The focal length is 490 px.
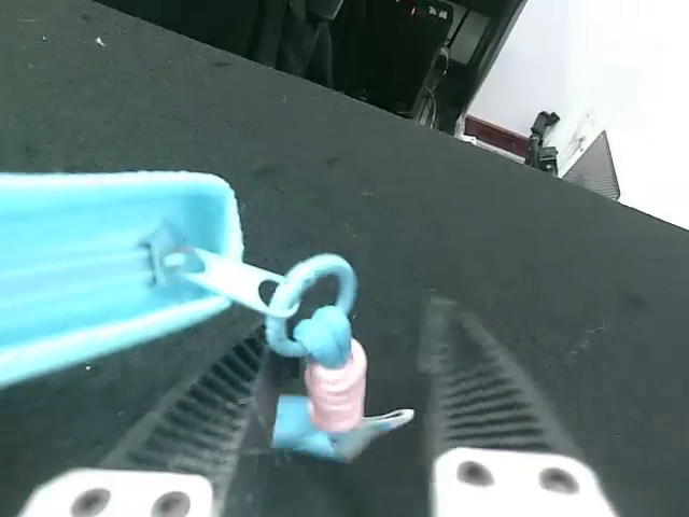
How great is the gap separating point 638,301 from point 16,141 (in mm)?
398

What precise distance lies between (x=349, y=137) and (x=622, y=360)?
229mm

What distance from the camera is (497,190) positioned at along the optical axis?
363 millimetres

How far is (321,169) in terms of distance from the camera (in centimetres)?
32.9

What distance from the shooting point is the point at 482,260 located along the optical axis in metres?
0.315

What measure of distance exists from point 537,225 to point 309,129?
177mm

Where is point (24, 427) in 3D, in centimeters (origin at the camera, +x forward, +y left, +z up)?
(19.4, 12.5, -6.8)

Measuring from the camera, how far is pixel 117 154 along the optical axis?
29.3cm

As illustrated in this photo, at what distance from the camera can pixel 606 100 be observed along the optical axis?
113.7 cm

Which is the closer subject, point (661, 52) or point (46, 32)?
point (46, 32)

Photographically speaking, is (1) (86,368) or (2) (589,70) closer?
(1) (86,368)

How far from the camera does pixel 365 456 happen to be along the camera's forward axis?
220 mm

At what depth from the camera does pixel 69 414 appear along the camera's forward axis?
0.660 feet

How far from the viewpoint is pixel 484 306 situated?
291 mm

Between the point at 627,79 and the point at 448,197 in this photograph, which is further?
the point at 627,79

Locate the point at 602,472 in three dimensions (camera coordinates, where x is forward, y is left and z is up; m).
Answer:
(0.244, -0.132, -0.108)

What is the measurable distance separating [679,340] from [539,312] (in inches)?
3.89

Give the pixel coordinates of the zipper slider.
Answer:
[173, 260]
